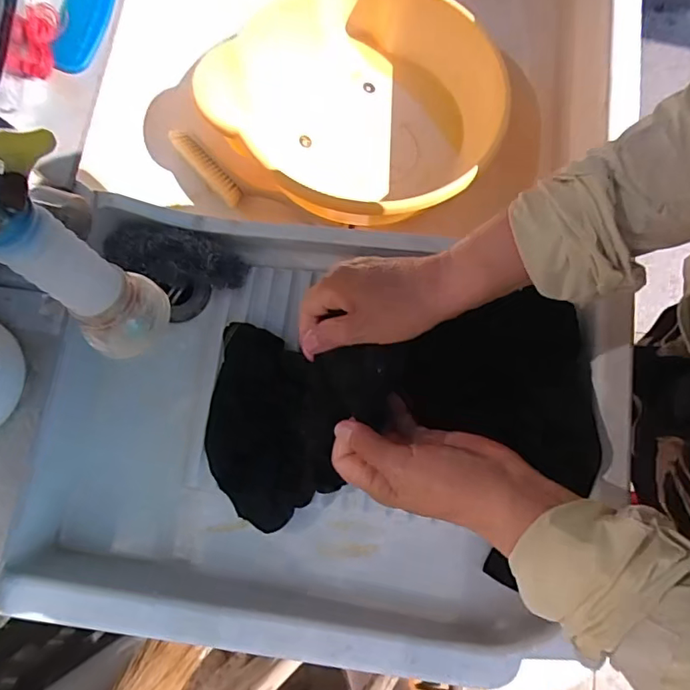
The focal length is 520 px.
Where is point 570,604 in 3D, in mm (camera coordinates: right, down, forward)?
(116, 134, 270)

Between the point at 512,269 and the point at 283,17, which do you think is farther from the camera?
the point at 283,17

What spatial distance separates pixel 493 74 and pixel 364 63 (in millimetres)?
170

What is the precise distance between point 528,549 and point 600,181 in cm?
20.0

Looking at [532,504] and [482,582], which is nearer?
[532,504]

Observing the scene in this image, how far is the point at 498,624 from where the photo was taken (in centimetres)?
41.0

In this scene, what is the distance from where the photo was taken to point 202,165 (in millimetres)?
636

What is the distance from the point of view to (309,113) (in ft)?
2.177

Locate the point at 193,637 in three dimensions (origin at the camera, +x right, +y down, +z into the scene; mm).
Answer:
(-109, 212, 380)

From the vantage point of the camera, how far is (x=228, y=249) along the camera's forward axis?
1.645ft

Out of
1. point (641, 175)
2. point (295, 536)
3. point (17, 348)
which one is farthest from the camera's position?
point (295, 536)

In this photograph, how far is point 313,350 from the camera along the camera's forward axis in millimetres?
389

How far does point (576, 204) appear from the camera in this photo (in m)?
0.286

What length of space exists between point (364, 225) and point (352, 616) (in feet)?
1.361

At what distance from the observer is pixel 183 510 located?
466 mm

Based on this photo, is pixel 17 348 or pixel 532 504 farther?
pixel 17 348

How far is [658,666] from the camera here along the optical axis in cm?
24.7

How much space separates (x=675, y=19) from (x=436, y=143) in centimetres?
146.3

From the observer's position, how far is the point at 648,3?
153.7 cm

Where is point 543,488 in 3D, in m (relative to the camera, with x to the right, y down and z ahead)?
(0.119, 0.086, 0.315)

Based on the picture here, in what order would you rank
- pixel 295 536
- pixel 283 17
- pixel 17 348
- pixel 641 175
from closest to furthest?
pixel 641 175 < pixel 17 348 < pixel 295 536 < pixel 283 17

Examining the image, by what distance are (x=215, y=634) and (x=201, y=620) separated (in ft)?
0.049

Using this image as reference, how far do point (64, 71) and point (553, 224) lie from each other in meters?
0.445
